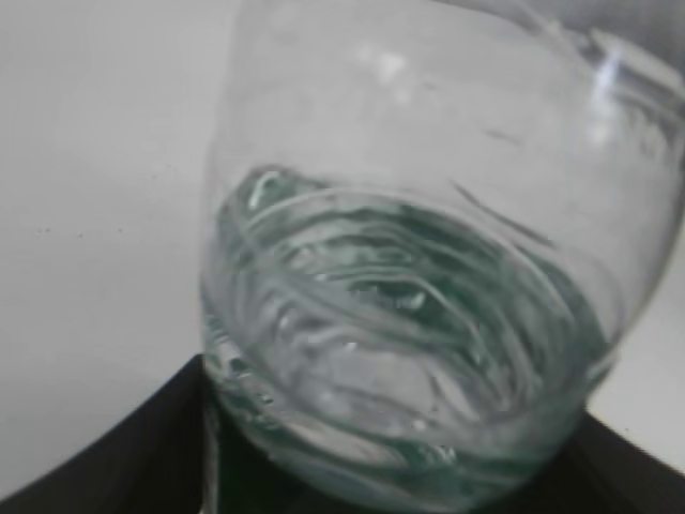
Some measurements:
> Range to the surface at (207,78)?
32.4 cm
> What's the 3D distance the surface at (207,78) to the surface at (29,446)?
24.2 cm
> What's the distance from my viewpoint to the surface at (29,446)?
13.5 cm
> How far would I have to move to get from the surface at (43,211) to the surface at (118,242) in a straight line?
3.3 cm
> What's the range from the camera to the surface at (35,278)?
17.7 cm
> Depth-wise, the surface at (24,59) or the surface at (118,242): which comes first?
the surface at (118,242)
